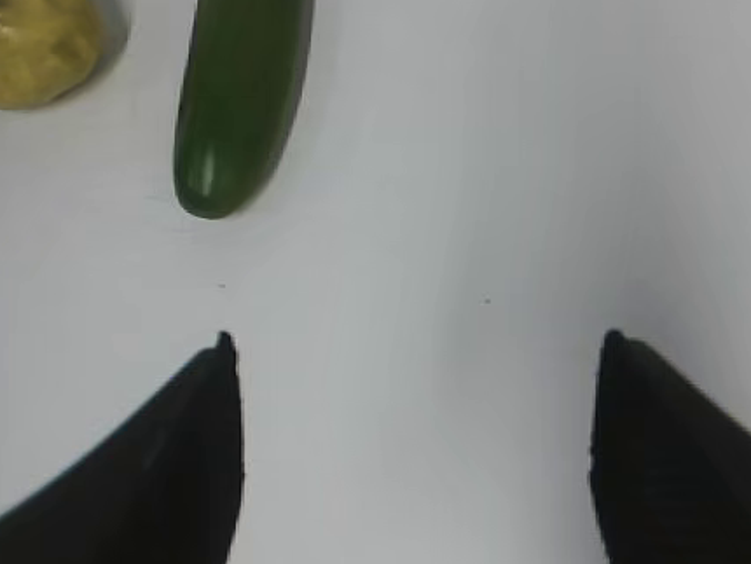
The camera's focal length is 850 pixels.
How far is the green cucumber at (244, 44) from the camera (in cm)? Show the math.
Real span ≈ 5.0 cm
Opposite edges: (193, 36), (303, 55)
Span in the image = √((303 − 193)² + (55 − 36)²) = 112 px
Depth = focal length × real span / span in the image = 850 × 5.0 / 112 = 37.9 cm
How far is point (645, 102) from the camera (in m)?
0.389
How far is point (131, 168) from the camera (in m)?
0.396
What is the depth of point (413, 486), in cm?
34.1
